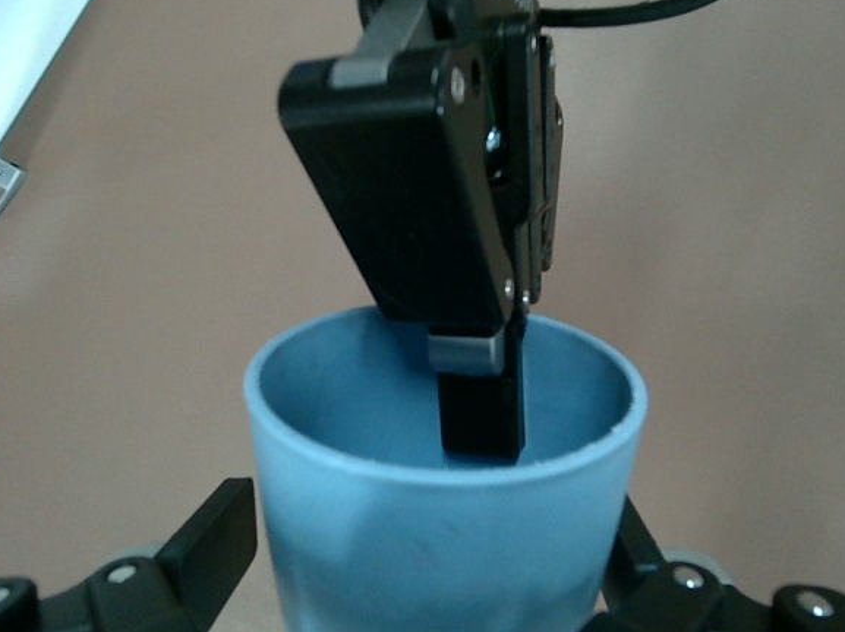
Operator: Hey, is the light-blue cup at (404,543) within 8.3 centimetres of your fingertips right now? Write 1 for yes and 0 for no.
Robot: 1
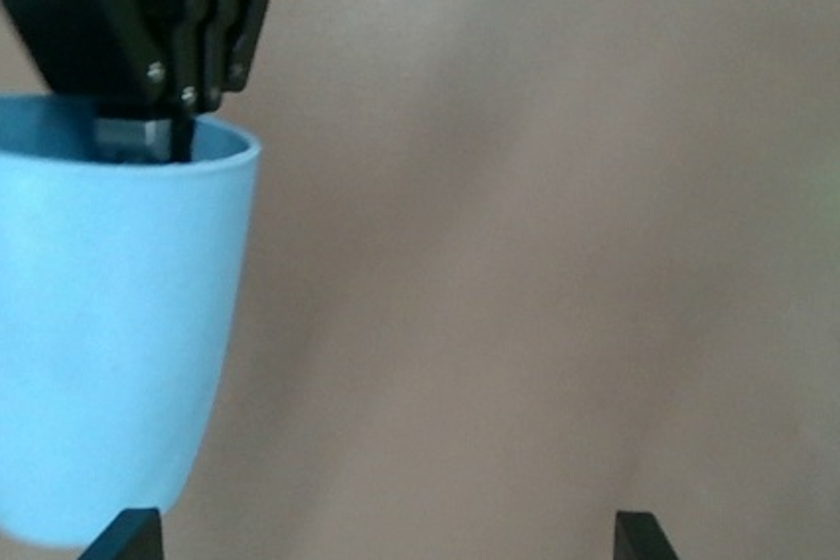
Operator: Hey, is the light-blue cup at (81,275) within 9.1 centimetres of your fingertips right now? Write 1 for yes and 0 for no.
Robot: 0
